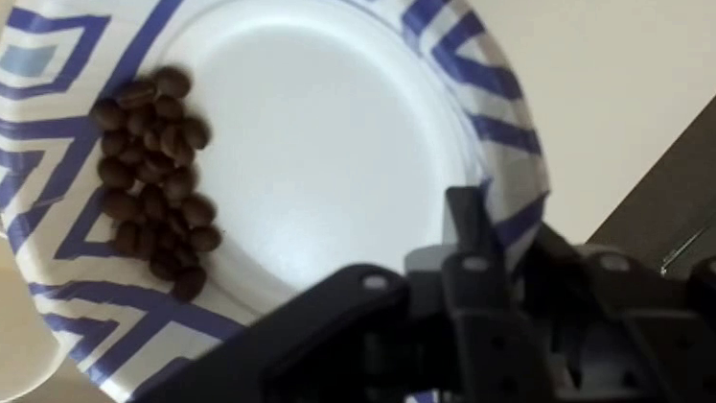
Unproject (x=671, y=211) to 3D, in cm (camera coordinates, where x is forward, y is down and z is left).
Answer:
(144.5, 2.0, -64.1)

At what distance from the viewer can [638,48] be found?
1.465ft

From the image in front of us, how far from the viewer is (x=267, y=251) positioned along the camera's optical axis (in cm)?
23.0

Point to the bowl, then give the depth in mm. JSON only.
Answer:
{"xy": [331, 137], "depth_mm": 206}

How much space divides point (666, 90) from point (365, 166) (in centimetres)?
33.3

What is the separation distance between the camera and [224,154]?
0.221 m

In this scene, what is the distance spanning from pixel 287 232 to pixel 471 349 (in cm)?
13.3

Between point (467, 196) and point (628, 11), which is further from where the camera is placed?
point (628, 11)

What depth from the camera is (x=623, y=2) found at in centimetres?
43.2

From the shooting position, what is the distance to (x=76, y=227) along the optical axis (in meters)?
0.215

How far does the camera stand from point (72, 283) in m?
0.213

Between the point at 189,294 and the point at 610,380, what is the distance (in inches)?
6.24

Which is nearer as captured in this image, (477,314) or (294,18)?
(477,314)

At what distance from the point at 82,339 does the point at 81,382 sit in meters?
0.262

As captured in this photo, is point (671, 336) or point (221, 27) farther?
point (221, 27)

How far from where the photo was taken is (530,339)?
0.330 feet

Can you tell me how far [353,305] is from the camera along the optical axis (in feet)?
0.378

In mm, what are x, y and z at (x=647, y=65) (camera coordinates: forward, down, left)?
(452, -88, -187)
